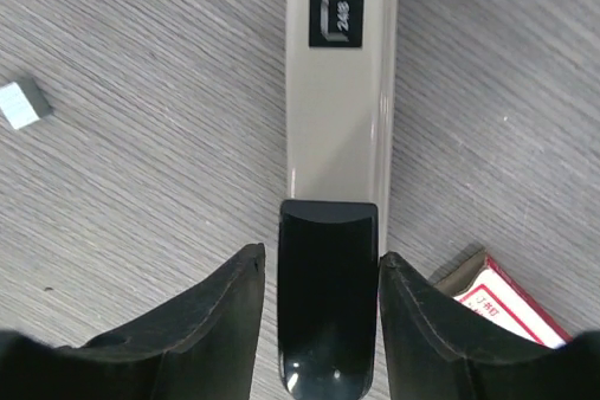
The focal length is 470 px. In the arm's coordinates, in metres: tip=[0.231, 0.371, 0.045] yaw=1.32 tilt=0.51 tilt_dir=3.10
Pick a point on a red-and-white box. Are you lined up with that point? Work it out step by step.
Red-and-white box: pixel (481, 285)
Going straight down, the gripper lands at: (319, 257)
Error right in the image ≈ 0.056 m
Error up in the image ≈ -0.019 m
Image right, in the arm's axes = (cos(yaw), sin(yaw)) = (cos(1.32), sin(1.32)) = (0.248, 0.969)
Image up, in the arm's axes = (-sin(yaw), cos(yaw)) = (-0.969, 0.248)
Move = error right × image right + error up × image up = 0.056 × (0.248, 0.969) + (-0.019) × (-0.969, 0.248) = (0.032, 0.050) m
Goal = tip + move = (0.231, 0.371) + (0.032, 0.050) = (0.263, 0.421) m
Distance to move = √(0.032² + 0.050²) = 0.059 m
Lined up (within 0.02 m)? 0.059 ≥ 0.02, so no
